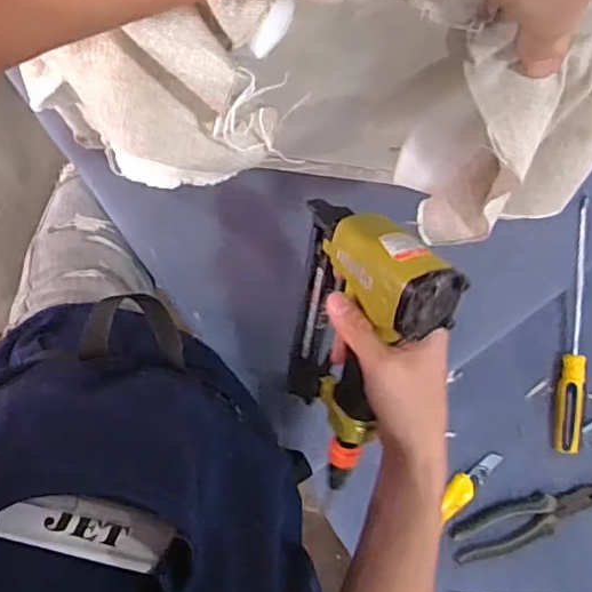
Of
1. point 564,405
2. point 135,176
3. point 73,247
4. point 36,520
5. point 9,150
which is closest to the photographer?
point 36,520

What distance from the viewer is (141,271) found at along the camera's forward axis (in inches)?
26.66

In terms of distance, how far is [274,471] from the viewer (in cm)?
47.5

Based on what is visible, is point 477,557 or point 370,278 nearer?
point 370,278

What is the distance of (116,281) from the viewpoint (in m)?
0.64

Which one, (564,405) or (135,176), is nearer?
(135,176)

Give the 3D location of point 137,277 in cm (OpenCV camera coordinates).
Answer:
(-16.7, -1.9, 67.4)

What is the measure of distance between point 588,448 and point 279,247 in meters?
0.45

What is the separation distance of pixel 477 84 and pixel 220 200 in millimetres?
376

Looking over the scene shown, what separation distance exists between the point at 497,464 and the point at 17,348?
21.56 inches

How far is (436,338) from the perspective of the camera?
0.44 m

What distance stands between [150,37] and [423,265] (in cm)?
19.7

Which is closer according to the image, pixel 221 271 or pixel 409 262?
pixel 409 262

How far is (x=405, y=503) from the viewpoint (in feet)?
1.44

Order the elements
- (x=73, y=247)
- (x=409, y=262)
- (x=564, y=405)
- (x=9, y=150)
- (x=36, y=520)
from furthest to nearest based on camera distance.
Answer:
(x=9, y=150), (x=564, y=405), (x=73, y=247), (x=409, y=262), (x=36, y=520)

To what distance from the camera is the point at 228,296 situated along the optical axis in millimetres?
682

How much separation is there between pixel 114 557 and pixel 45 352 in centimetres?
34.0

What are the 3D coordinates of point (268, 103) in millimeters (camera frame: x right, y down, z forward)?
(-14, -93, 325)

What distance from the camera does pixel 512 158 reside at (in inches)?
13.99

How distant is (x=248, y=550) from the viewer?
29.8cm

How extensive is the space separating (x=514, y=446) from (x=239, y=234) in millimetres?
410

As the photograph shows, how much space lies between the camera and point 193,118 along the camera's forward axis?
340 mm

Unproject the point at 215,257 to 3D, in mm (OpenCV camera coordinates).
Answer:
(-85, -39, 677)
